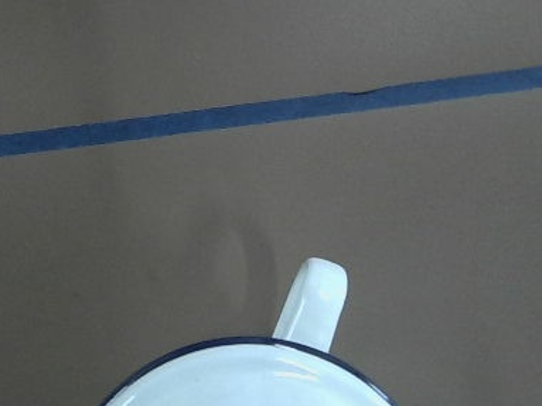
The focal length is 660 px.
Q: Please tell me the depth of pixel (126, 268) as seen from the camera. A rough figure will do. Tell me briefly.
A: 281 millimetres.
Q: Distance of pixel (164, 402) from the lens? A rough figure will do. Tell me briefly.
A: 183 millimetres.
Q: Tell me the distance between the camera and pixel (306, 54). A rough figure will do. Tell me briefly.
A: It's 298 millimetres away.
Q: Need depth of pixel (488, 232) from the camera. A rough figure will do. Tell me briefly.
A: Close to 294 millimetres.
Q: Judge whether pixel (286, 212) lies more than 700 millimetres away from the camera. Reply YES or NO.
A: NO
Q: Range to pixel (102, 183)? A rough figure will do. Tell me briefly.
A: Approximately 285 millimetres.
Q: Checking: how far is pixel (20, 197) from my camera right now? A rough figure will do. Tell me briefly.
A: 282 millimetres, roughly.
